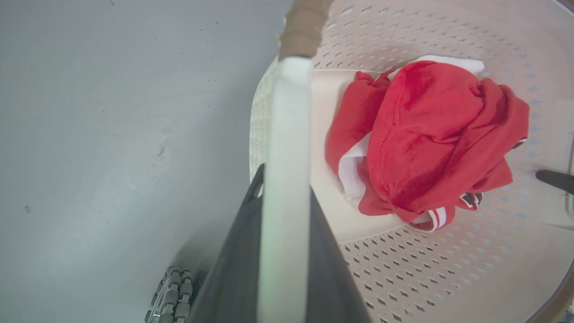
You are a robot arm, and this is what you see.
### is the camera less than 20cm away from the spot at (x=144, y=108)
no

